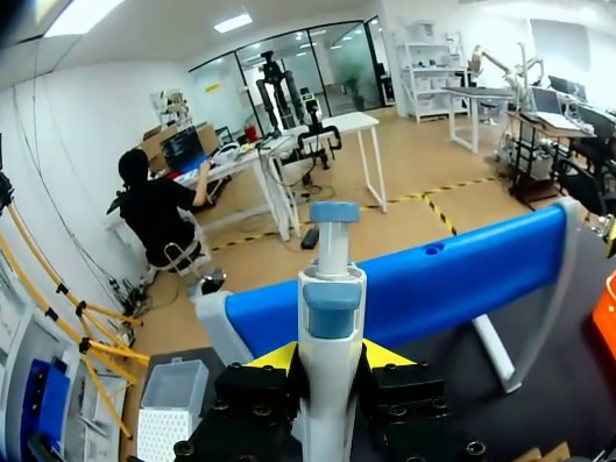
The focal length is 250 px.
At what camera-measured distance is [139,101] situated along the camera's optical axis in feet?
8.42

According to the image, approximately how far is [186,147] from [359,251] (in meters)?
1.54

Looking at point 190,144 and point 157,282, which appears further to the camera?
point 157,282

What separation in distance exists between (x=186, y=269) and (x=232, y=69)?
4.68 meters

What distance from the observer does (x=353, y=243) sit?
5.653 feet

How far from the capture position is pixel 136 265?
2.19 metres

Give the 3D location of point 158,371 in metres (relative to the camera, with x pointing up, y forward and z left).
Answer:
(-0.276, 0.375, 0.312)

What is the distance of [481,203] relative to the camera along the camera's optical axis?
65.48 inches

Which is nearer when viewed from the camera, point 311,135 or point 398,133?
point 311,135

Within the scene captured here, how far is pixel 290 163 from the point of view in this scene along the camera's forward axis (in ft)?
10.81

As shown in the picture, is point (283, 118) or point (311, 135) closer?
point (311, 135)

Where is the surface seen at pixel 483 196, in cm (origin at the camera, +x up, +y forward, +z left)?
(33.3, 171.9, -149.2)

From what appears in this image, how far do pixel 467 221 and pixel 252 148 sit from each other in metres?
1.64

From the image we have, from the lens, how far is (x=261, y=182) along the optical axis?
1.63 m

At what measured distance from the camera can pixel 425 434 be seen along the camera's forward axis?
52 millimetres

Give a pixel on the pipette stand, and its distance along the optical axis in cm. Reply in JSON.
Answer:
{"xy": [455, 275], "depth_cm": 13.1}

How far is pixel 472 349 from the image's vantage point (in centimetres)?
28.5

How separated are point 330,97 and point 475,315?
5673 millimetres
